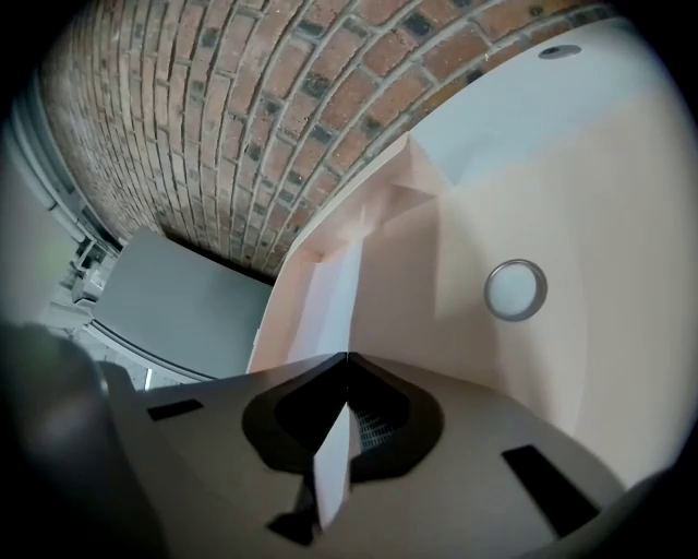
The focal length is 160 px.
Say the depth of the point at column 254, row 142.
approx. 10.2 inches
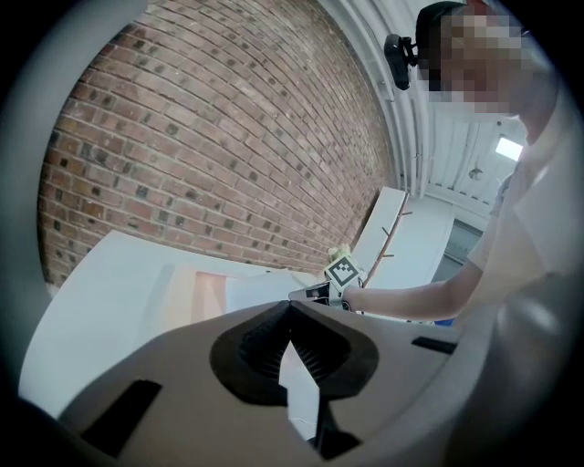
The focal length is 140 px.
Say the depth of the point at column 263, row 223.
approx. 26.8 inches
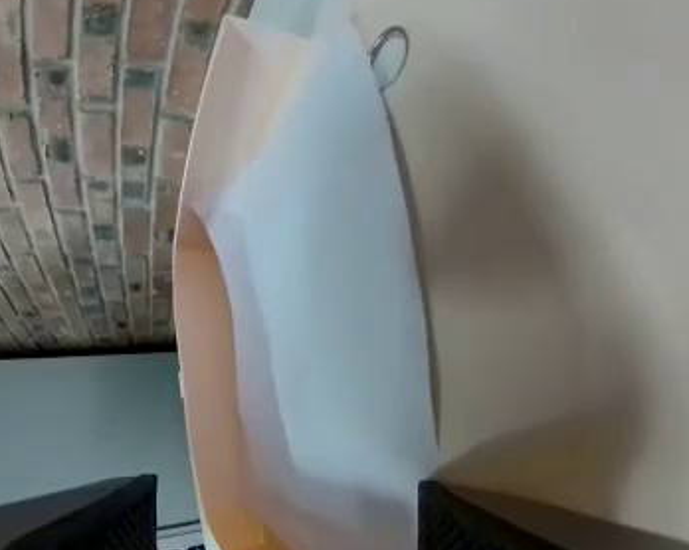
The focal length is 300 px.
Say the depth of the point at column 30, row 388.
approx. 18.8 inches
